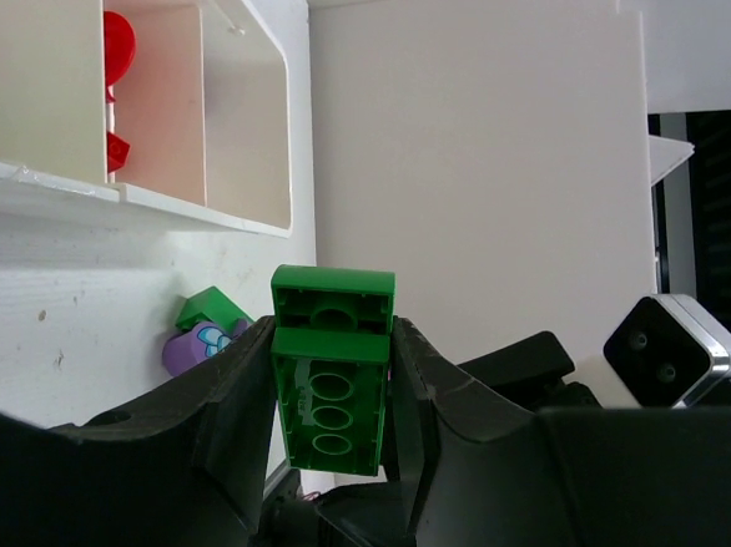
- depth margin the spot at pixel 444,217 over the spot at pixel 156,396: 0.739 metres
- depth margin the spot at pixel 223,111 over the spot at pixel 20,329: 0.133 metres
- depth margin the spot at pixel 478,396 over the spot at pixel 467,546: 0.023 metres
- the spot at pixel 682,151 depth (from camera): 1.409 metres
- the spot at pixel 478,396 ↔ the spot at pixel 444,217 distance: 0.755 metres
